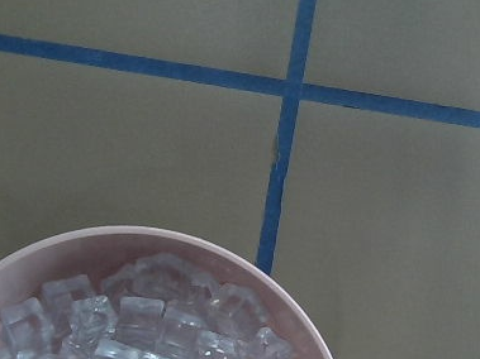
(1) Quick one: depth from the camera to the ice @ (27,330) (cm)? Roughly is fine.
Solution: 30 centimetres.
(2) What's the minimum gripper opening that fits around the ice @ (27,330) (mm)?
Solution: Best guess: 25 millimetres.
